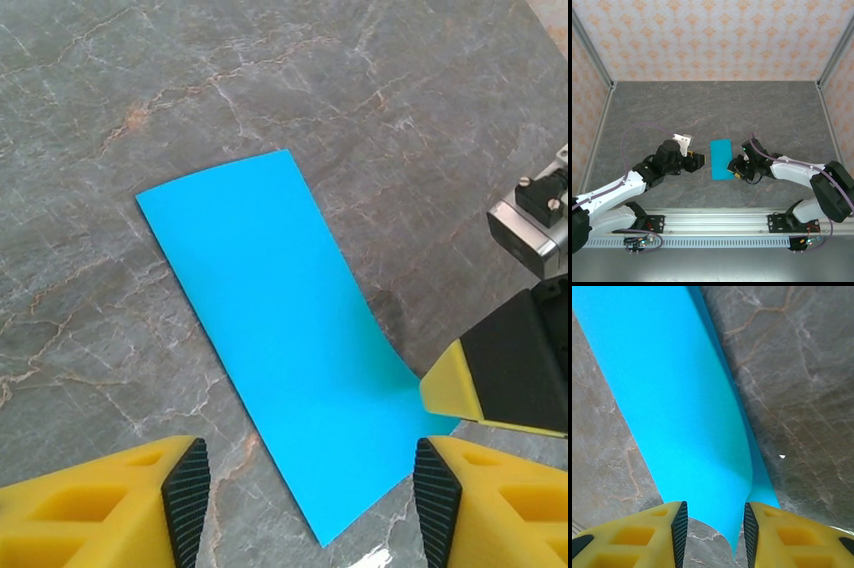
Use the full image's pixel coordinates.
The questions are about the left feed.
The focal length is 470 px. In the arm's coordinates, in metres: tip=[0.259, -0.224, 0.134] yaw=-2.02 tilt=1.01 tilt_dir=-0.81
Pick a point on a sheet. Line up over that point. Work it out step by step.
Sheet: at (270, 320)
Going straight down, the gripper lands at: (171, 488)
Gap right in the picture ≈ 0.041 m
Gap up in the picture ≈ 0.082 m
Picture right, in the arm's axes = (cos(yaw), sin(yaw)) = (cos(-2.02), sin(-2.02)) = (-0.434, -0.901)
Picture up, in the arm's axes = (-sin(yaw), cos(yaw)) = (0.901, -0.434)
Move = gap right × picture right + gap up × picture up = 0.041 × (-0.434, -0.901) + 0.082 × (0.901, -0.434) = (0.056, -0.073) m
Target = tip + move = (0.259, -0.224) + (0.056, -0.073) = (0.315, -0.297) m
Distance to move = √(0.056² + (-0.073)²) = 0.092 m
Already lined up (within 0.02 m)? 0.092 ≥ 0.02, so no
